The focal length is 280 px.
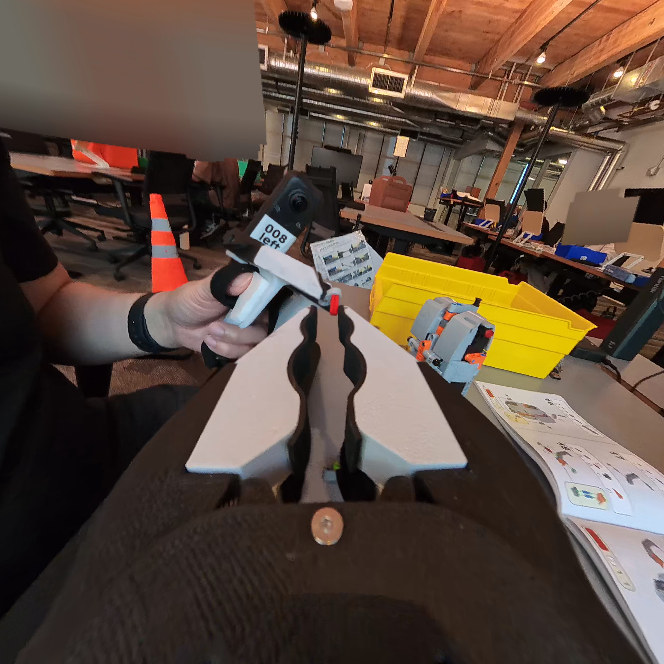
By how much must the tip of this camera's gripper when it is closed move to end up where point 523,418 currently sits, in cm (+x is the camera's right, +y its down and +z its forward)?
(22.5, 11.5, 17.3)

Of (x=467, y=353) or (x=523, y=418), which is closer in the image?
(x=467, y=353)

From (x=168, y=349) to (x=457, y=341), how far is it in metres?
0.295

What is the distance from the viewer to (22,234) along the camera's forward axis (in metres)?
0.273

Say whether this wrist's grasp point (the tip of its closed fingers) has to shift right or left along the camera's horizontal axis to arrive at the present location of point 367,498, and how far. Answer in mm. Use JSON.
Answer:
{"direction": "right", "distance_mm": 28}

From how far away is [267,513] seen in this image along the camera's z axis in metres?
0.052

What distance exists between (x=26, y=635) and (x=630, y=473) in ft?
1.399

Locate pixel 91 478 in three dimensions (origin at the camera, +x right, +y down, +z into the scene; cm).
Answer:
(-22.0, 13.4, 25.5)

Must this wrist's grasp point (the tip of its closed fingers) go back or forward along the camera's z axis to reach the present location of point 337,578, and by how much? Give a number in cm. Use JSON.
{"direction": "back", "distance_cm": 10.9}

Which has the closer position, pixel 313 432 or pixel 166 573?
pixel 166 573

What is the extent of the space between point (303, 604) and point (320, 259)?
1.561 m

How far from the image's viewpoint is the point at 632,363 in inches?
22.01

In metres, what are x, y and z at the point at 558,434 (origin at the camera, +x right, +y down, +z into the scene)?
(0.247, 0.112, 0.304)

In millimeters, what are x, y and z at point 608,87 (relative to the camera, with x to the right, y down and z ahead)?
(4172, -3688, 4199)

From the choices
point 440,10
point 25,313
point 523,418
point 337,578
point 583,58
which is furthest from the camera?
point 583,58

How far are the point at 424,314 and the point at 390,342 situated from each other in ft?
0.707

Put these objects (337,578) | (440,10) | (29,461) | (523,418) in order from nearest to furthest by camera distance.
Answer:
(337,578) → (29,461) → (523,418) → (440,10)

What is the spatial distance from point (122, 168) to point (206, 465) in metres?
3.201

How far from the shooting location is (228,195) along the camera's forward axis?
3.138 m

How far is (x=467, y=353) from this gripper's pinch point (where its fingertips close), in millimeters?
190

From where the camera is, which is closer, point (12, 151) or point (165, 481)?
point (165, 481)

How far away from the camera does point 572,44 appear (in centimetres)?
423.0

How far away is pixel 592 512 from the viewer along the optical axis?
229mm

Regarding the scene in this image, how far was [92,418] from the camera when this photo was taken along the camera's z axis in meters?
0.298

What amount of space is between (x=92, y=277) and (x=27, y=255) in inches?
88.56

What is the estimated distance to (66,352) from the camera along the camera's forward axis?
12.28 inches

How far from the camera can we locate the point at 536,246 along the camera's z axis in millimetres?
3027
